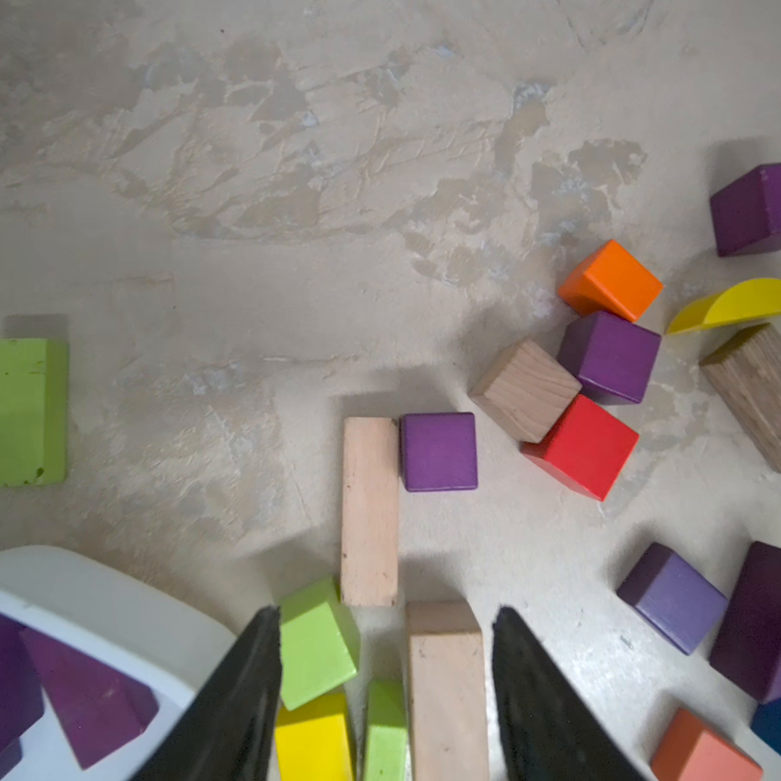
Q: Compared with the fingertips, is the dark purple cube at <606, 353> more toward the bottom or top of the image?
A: Top.
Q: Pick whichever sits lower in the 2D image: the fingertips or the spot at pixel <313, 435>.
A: The fingertips.
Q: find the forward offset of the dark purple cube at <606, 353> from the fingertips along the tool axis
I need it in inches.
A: 3.9 inches.
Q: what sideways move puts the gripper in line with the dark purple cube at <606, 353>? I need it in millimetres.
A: Right by 88 millimetres.
